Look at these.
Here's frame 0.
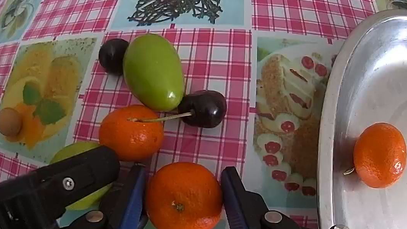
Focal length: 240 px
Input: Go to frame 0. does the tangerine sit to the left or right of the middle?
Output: Left
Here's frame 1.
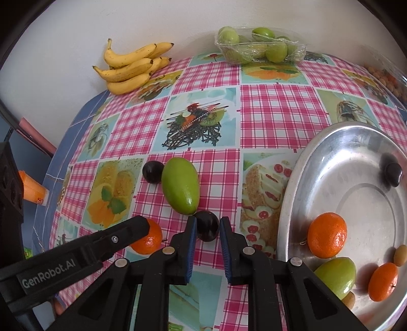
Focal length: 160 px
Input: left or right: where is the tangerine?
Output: Right
